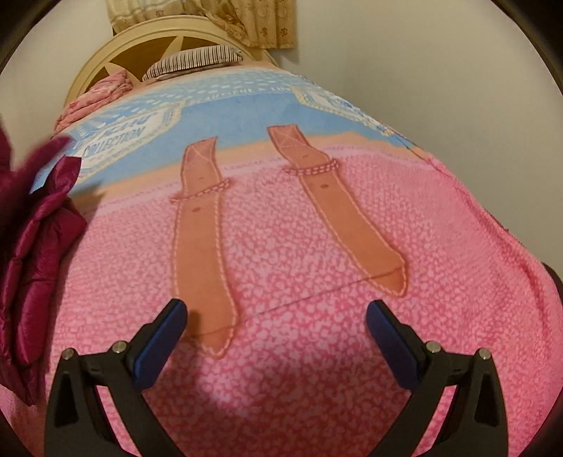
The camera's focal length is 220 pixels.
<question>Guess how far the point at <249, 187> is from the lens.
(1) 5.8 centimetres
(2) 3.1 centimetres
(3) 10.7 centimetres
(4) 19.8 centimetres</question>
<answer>(4)</answer>
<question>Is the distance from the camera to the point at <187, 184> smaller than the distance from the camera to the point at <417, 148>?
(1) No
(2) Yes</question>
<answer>(2)</answer>
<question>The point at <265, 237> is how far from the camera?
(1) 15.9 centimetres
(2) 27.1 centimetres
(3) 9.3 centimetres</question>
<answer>(1)</answer>
